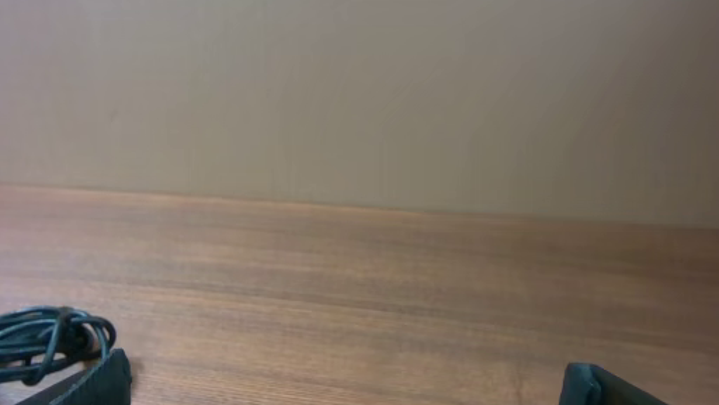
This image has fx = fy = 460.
(1) How far off is the plain beige wall at (357, 78) from whoever took this picture?
Solution: From the look of it, the plain beige wall at (357, 78) is 57.8 cm from the camera.
(2) Give me the range from the camera to the spot at pixel (472, 235).
Solution: The spot at pixel (472, 235) appears at a camera distance of 56.5 cm.
(3) Out of the spot at pixel (374, 369) and the spot at pixel (257, 4), which one is the farther away?
Solution: Seen from the camera, of the spot at pixel (374, 369) and the spot at pixel (257, 4) the further one is the spot at pixel (257, 4).
(4) Estimate the distance from the camera to the spot at pixel (72, 125).
Solution: The distance from the camera to the spot at pixel (72, 125) is 65.8 cm.
(5) Has the spot at pixel (363, 360) got more than 25 cm of space between it and the camera? True or false?
Solution: true
(6) What's the depth to the spot at pixel (4, 352)?
Solution: The spot at pixel (4, 352) lies at roughly 30.7 cm from the camera.
(7) Is the spot at pixel (131, 198) at less than 100 cm from the camera? True or false?
Solution: true
